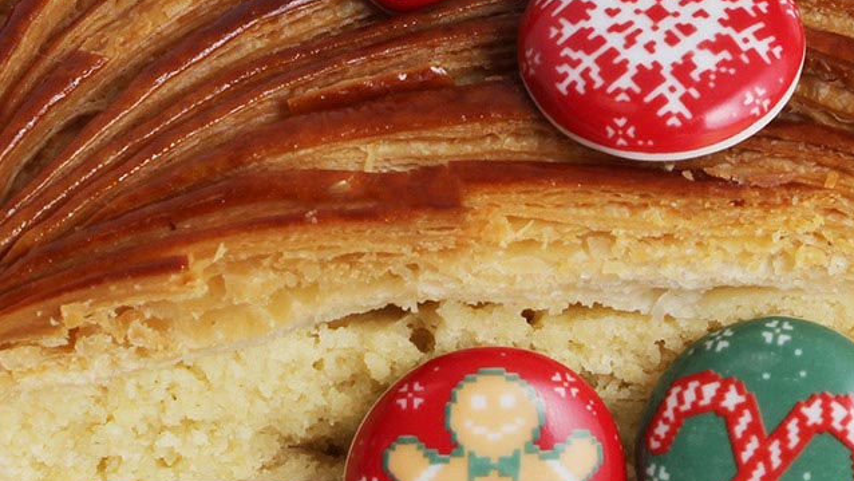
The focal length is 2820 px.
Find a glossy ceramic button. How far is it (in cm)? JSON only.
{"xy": [663, 46], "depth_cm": 24.7}
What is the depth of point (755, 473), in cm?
24.4
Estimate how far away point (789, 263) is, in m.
0.254
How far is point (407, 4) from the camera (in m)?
0.259
